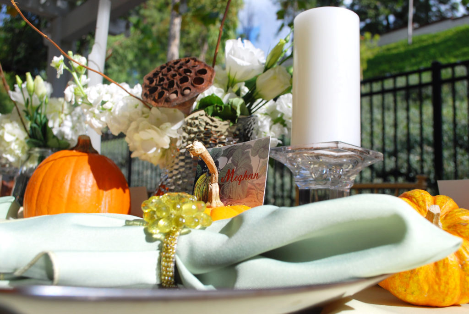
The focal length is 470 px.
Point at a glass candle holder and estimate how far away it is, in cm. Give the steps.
Pixel: (324, 168)
Edges: (272, 157), (382, 160)
Size in pixels = sqrt((382 - 272)^2 + (160 - 157)^2) = 110 px
Physical size: about 11.1 cm
Distance = focal length * physical size / size in pixels = 470 * 11.1 / 110 = 47.4 cm
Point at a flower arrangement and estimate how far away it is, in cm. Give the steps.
Pixel: (218, 101)
Edges: (84, 116), (289, 87)
Size in pixels = sqrt((289 - 84)^2 + (116 - 87)^2) = 207 px
Physical size: about 26.3 cm
Distance = focal length * physical size / size in pixels = 470 * 26.3 / 207 = 59.7 cm
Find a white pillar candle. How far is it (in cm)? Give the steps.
Pixel: (326, 77)
Edges: (325, 140), (327, 6)
Size in pixels = sqrt((327 - 325)^2 + (140 - 6)^2) = 134 px
Physical size: about 13.4 cm
Distance = focal length * physical size / size in pixels = 470 * 13.4 / 134 = 47.0 cm
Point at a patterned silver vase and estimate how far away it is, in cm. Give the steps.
Pixel: (209, 138)
Edges: (155, 191), (253, 116)
Size in pixels = sqrt((253 - 155)^2 + (191 - 116)^2) = 123 px
Physical size: about 15.2 cm
Distance = focal length * physical size / size in pixels = 470 * 15.2 / 123 = 58.1 cm
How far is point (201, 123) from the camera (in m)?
0.56
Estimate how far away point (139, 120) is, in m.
0.60
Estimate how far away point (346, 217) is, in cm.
31.8
